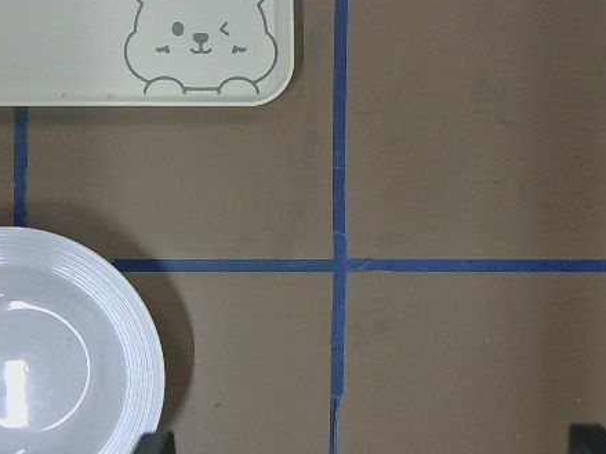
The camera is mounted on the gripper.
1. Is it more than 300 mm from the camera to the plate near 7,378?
Yes
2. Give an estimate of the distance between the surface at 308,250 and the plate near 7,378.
248 mm
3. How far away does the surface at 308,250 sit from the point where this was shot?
503 mm
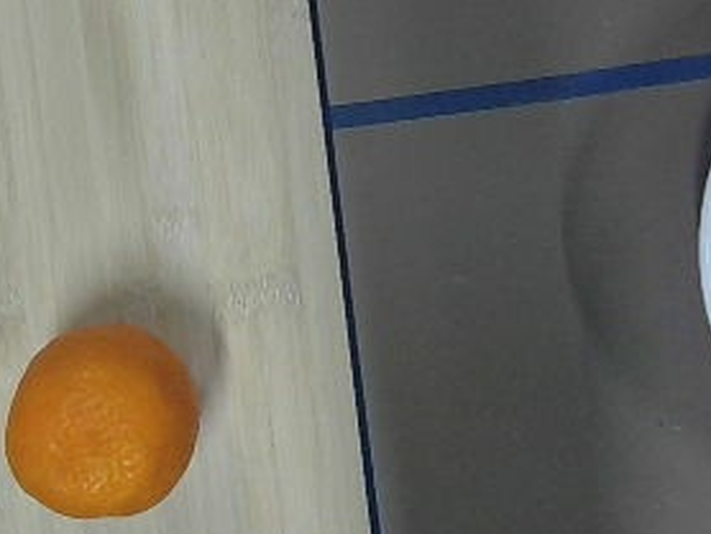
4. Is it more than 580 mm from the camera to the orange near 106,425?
No
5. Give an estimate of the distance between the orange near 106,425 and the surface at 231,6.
172 mm
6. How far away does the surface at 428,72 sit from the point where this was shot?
488 mm
